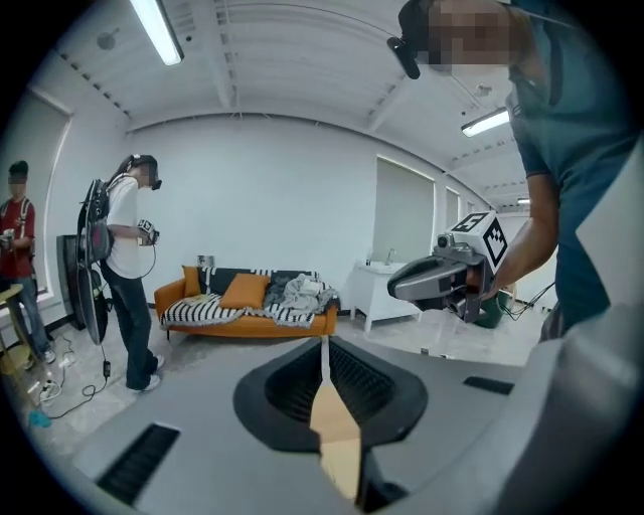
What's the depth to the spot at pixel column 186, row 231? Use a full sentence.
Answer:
By my estimate, the spot at pixel column 186, row 231 is 5 ft from the camera.
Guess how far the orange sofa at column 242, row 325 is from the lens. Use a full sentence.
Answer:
The depth of the orange sofa at column 242, row 325 is 4 ft.
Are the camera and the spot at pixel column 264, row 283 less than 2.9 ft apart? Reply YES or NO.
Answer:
NO
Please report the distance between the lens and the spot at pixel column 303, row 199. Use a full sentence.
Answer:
The distance between the lens and the spot at pixel column 303, row 199 is 6 ft.
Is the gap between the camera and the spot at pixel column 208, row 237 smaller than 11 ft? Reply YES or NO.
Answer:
YES
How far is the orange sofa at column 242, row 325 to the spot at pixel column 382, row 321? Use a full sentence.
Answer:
The segment joining the orange sofa at column 242, row 325 and the spot at pixel column 382, row 321 has a length of 6 ft.
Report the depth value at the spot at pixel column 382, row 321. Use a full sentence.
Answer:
The distance between the lens and the spot at pixel column 382, row 321 is 6 ft.
